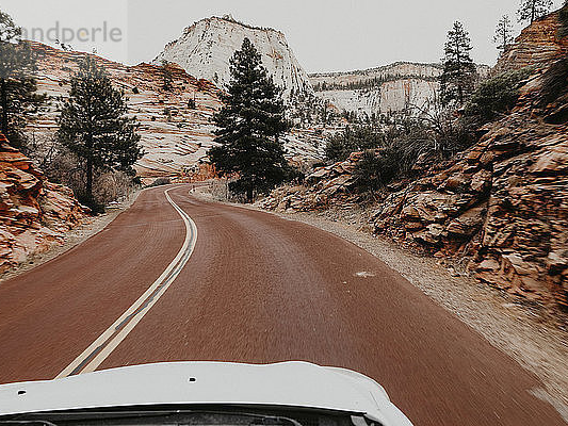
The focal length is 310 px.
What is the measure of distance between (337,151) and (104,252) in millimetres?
14113

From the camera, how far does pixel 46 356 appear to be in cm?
320

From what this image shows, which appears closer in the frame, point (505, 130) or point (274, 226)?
point (505, 130)

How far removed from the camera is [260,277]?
5.55 meters

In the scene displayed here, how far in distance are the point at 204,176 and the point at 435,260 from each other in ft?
143

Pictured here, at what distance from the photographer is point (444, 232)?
6738 mm

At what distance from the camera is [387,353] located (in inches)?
124

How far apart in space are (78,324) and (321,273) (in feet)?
12.3

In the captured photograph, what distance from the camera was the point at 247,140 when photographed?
19.5m

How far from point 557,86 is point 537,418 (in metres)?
7.09

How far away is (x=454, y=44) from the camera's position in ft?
79.0

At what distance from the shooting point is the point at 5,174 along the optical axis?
356 inches

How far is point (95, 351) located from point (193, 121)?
199 feet

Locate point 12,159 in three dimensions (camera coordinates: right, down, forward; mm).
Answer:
(-8459, -1677, 9710)

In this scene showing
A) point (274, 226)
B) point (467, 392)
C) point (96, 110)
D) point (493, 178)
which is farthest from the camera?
point (96, 110)

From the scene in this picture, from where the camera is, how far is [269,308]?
14.1 ft

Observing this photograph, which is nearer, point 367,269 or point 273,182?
point 367,269

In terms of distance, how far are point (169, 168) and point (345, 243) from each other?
42.0 m

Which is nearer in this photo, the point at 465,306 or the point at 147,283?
the point at 465,306

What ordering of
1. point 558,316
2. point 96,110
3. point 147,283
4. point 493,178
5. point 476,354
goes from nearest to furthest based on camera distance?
point 476,354 < point 558,316 < point 147,283 < point 493,178 < point 96,110

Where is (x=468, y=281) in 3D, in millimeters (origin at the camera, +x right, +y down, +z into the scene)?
(3195, 1190, 5327)

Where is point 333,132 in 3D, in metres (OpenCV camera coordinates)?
(9.58, -15.68, 60.16)

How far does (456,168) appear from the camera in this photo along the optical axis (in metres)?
7.94
